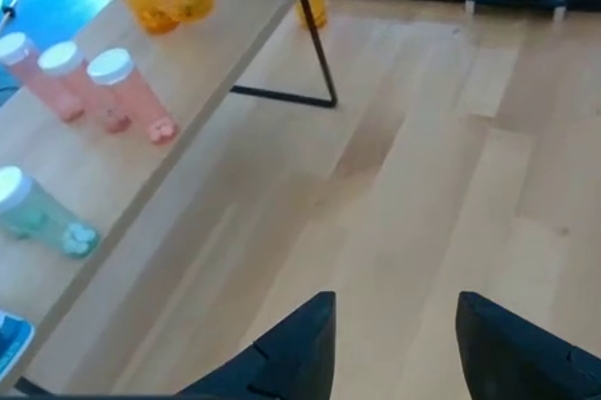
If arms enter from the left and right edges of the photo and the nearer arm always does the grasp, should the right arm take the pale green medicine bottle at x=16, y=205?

no

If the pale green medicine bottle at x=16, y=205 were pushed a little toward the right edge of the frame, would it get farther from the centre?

no

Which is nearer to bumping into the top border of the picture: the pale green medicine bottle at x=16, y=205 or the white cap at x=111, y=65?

the white cap

